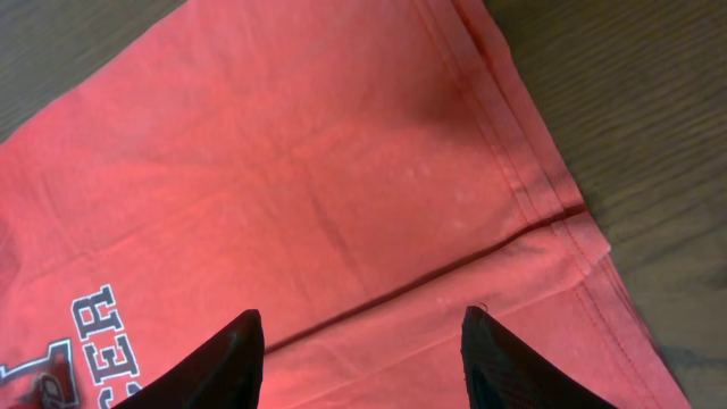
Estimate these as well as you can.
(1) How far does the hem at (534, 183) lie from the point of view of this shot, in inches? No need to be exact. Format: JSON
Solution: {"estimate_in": 8}
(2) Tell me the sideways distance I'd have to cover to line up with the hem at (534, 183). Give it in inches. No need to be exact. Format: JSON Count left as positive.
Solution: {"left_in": -4}
